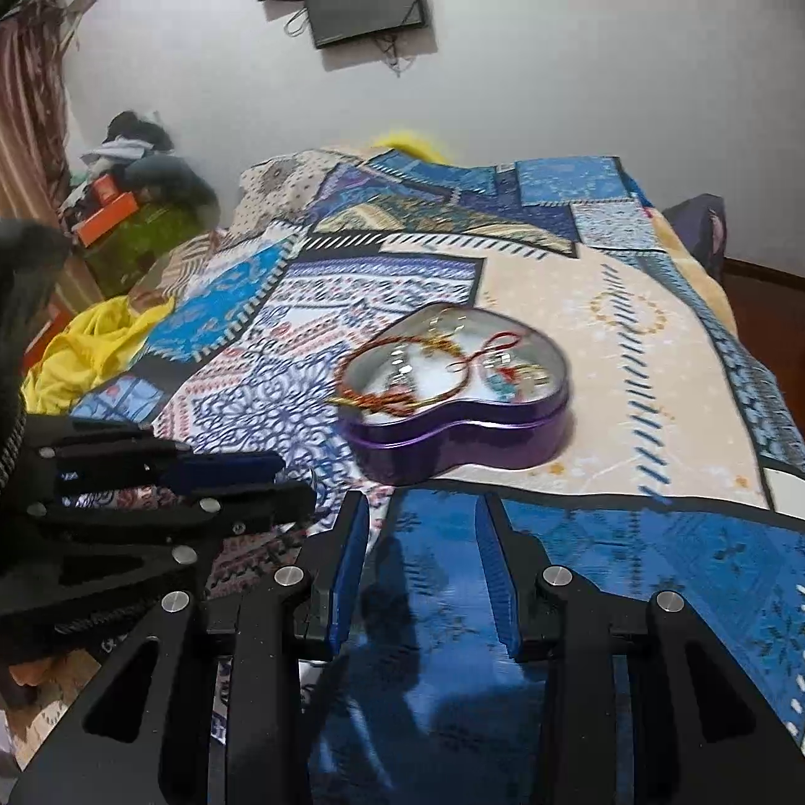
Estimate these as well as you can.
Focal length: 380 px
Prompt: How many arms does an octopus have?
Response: Eight arms

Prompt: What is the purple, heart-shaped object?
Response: It is a small container holding jewelry.

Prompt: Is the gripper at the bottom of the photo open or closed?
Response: The gripper is open.

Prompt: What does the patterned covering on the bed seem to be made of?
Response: Fabric

Prompt: Range to the tin at (460,434), in cm?
Response: The tin at (460,434) is at a depth of 14.7 cm.

Prompt: To pick up the tin at (460,434), how wide is it across, in cm?
Response: For the tin at (460,434), the width is 9.4 cm.

